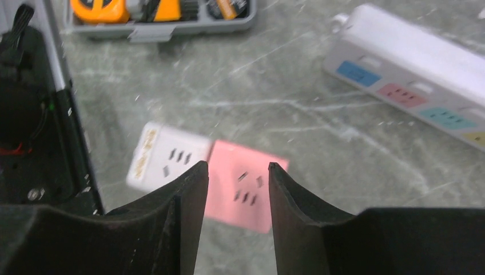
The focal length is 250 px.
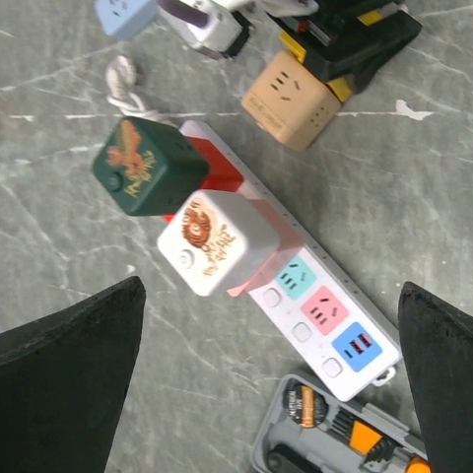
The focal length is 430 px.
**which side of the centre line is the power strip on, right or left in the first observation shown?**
right

